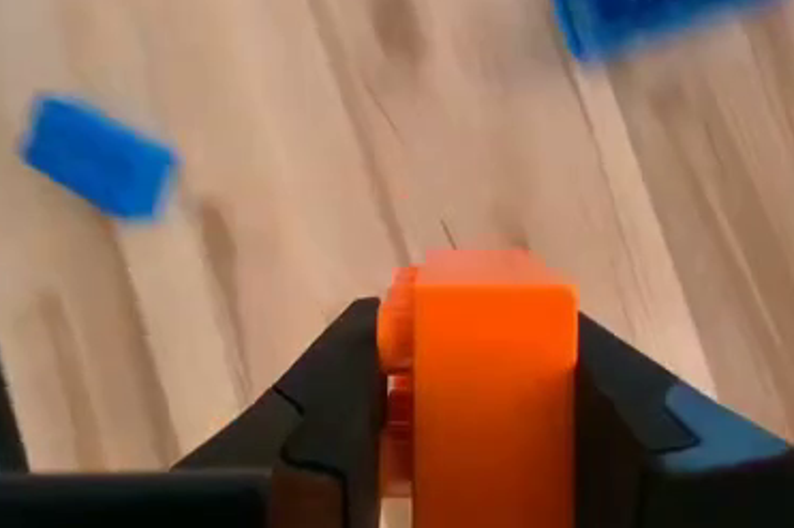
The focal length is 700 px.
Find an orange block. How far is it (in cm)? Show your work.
Position in the image: (486, 390)
Opposite edges: (390, 402), (574, 402)
Size in the image = 574 - 390 = 184 px
Real size ~ 2.2 cm
Distance from the camera = focal length * real size / size in the image = 700 * 2.2 / 184 = 8.4 cm
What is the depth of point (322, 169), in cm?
27.6
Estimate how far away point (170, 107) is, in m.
0.302
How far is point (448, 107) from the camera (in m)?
0.257
